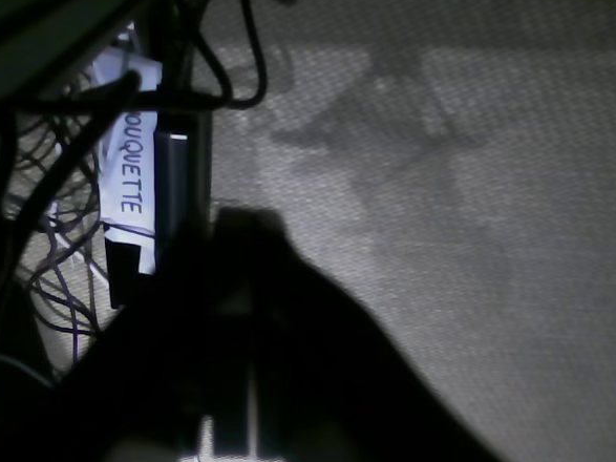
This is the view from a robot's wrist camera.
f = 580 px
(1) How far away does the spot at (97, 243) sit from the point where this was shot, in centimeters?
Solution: 68.8
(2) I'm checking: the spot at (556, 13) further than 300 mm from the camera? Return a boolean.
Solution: True
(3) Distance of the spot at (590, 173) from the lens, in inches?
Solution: 26.6
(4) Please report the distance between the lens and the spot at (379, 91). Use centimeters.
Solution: 62.9
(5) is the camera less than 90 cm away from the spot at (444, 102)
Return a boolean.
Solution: True
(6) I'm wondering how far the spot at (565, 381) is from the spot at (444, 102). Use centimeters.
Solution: 43.0
